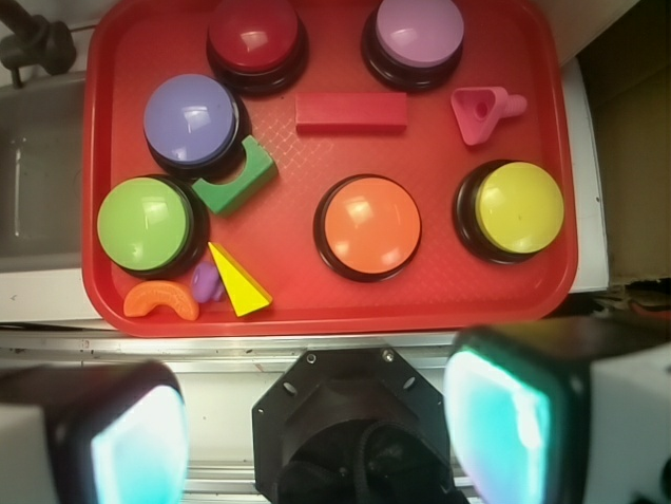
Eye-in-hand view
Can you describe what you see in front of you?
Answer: I see a red tray holding several round, domed buttons with black bases in different colours. Scattered among them are small colourful pieces, including a green block with a curved cutout, a yellow wedge and a pink triangular piece. The tray rests on a light surface beside a sink, and parts of my gripper show at the bottom.
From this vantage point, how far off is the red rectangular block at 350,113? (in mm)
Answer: 281
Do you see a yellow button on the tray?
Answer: Yes, there is a yellow button on the right side of the tray.
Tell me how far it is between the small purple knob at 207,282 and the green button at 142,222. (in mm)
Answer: 64
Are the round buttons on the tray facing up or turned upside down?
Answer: They are facing up, with their coloured domes showing.
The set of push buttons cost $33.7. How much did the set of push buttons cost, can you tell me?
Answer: It cost $33.7.
